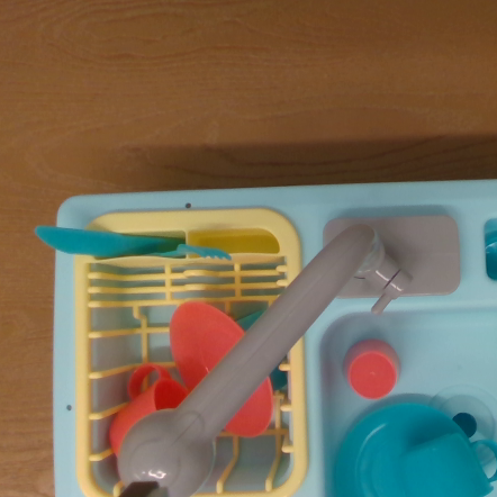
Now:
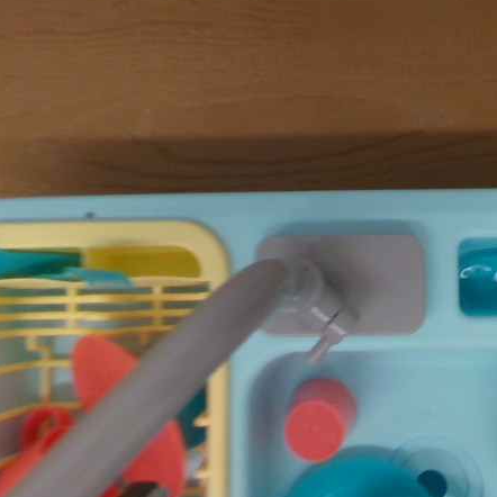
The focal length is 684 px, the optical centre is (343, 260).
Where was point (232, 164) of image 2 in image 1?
[287, 165]
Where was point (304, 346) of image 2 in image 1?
[363, 307]
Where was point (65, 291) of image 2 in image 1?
[163, 270]
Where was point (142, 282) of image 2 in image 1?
[231, 259]
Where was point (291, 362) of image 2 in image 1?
[347, 325]
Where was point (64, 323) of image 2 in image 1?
[162, 295]
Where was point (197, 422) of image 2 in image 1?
[281, 367]
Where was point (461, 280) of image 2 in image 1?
[486, 253]
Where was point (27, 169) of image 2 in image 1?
[114, 172]
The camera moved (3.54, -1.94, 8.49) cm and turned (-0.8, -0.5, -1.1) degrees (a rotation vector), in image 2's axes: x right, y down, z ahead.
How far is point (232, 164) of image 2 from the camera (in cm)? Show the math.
In image 1: (287, 165)
Lens distortion: small
With the camera's turn undone = (287, 165) rotated by (0.8, 0.5, 1.1) degrees = (295, 154)
Parallax in x = 295 - 232 = 63 px
Pixels from centre = 295 - 343 = -48 px
Depth = (focal length * move right - pixels from centre * move ahead) / parallax = (684 * 3.54 - (-48) * 8.49) / 63 = (2421.36 - (-407.52)) / 63 = 2828.88 / 63 = 44.9 cm
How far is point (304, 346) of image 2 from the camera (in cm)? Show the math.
In image 1: (363, 307)
Lens distortion: small
With the camera's turn undone = (363, 307) rotated by (0.8, 0.5, 1.1) degrees = (368, 298)
Parallax in x = 368 - 304 = 64 px
Pixels from centre = 368 - 343 = 25 px
Depth = (focal length * move right - pixels from centre * move ahead) / parallax = (684 * 3.54 - 25 * 8.49) / 64 = (2421.36 - 212.25) / 64 = 2209.11 / 64 = 34.5 cm
